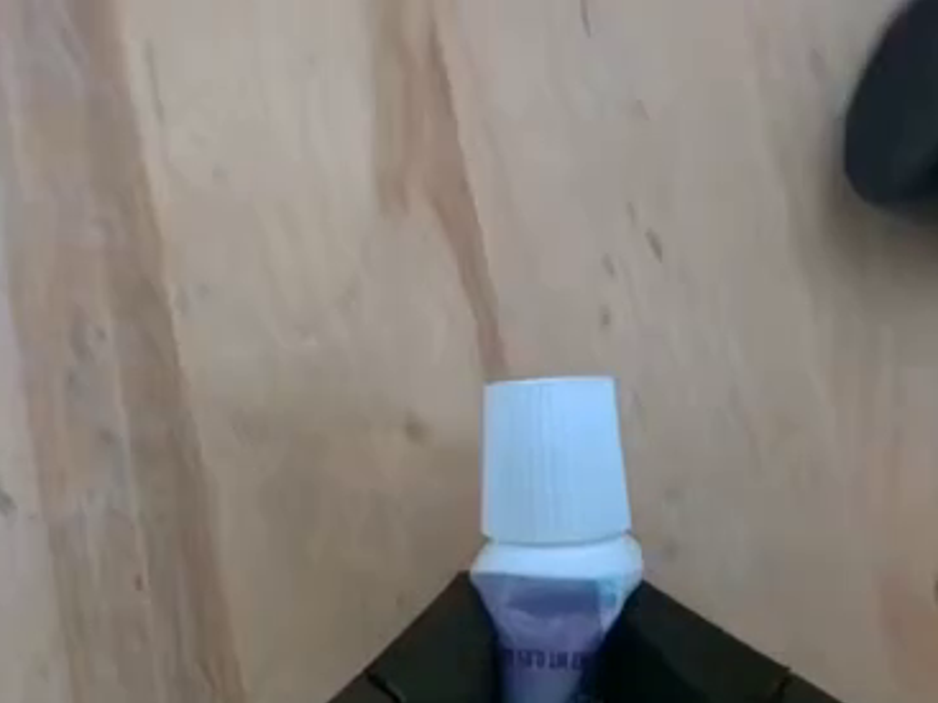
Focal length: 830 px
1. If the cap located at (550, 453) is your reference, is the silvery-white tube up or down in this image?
down
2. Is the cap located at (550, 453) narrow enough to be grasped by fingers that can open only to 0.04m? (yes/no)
yes
